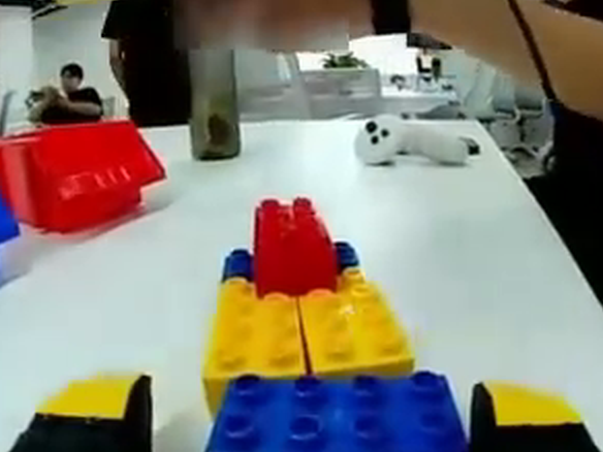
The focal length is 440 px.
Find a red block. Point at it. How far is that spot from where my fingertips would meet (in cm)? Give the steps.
Where the fingertips would meet: pixel (286, 354), depth: about 12.4 cm
Red block: pixel (294, 246), depth: about 16.6 cm
Ahead = object depth - fingertip depth = 16.6 - 12.4 = 4.2 cm
Right of the fingertips: about 0.2 cm
Down from the fingertips: about -2.8 cm
Distance = sqrt(ahead^2 + right^2 + down^2) = sqrt(4.2^2 + 0.2^2 + (-2.8)^2) = 5.1 cm
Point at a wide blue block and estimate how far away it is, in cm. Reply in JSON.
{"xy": [335, 436], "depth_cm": 9.6}
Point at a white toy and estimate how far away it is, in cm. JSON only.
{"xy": [411, 143], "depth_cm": 48.9}
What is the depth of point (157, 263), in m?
0.261
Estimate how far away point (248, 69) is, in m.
1.796
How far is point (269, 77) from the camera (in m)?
1.773
